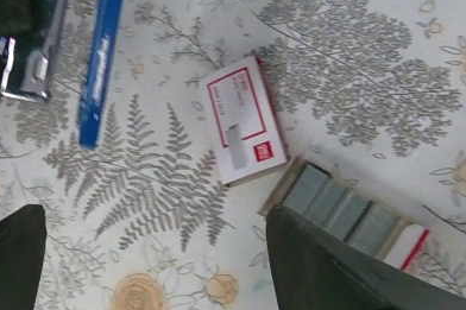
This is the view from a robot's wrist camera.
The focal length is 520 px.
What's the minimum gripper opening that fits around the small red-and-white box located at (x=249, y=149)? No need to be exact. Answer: roughly 4 cm
